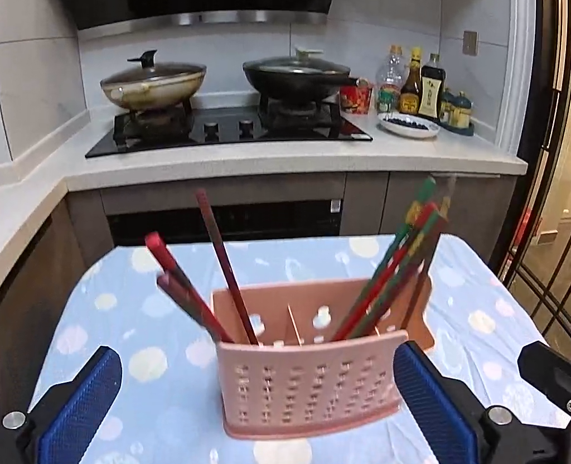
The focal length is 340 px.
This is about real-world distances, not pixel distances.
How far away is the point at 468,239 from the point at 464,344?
74.4cm

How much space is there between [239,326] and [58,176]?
65.4 centimetres

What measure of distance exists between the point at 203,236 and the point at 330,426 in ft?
2.077

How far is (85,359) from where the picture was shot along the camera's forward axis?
1.101 ft

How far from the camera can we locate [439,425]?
0.255 ft

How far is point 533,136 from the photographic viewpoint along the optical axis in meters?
0.886

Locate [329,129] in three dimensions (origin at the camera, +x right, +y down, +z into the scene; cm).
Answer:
(12.8, -29.3, 94.5)

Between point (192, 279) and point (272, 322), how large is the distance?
0.221 metres

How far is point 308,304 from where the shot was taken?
280mm

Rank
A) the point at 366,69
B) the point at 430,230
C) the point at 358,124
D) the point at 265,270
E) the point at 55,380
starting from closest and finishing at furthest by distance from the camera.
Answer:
the point at 430,230 → the point at 55,380 → the point at 265,270 → the point at 358,124 → the point at 366,69

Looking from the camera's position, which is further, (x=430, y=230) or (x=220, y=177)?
(x=220, y=177)

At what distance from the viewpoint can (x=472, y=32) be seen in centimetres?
100.2

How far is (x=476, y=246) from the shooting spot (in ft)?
3.464

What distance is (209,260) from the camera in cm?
50.1

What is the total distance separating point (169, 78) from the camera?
0.812m

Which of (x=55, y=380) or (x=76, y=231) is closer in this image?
(x=55, y=380)

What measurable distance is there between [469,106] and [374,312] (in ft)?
3.667

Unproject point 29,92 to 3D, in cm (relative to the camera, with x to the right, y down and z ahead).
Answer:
(-67.5, -38.8, 67.6)

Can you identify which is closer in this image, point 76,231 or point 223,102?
point 76,231

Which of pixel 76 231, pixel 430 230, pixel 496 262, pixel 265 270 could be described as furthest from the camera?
pixel 496 262

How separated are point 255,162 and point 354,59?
0.782 meters

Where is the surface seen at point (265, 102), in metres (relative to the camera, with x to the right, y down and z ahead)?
(-0.059, -0.411, 1.038)

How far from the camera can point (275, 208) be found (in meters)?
0.841
